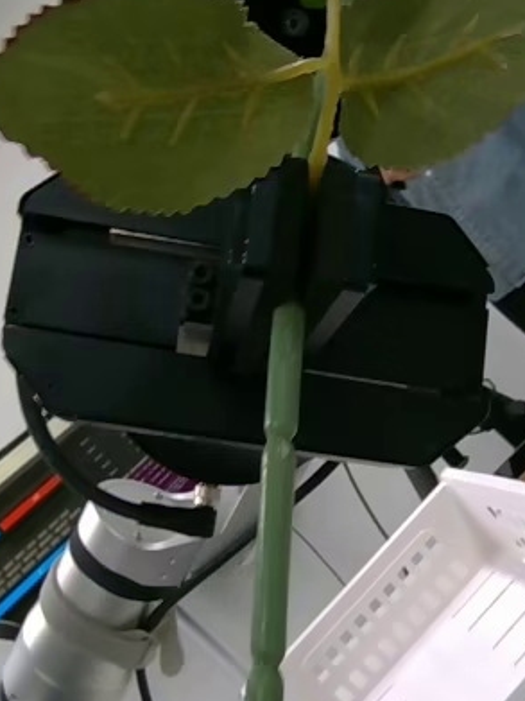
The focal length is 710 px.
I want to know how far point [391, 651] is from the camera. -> About 0.811 metres.
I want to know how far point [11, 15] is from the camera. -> About 2.341 metres.
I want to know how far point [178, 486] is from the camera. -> About 2.100 metres.
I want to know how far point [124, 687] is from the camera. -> About 0.386 metres.
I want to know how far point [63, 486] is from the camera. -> About 1.938 metres.
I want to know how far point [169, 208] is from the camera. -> About 0.105 metres.
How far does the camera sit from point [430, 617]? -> About 0.818 metres.
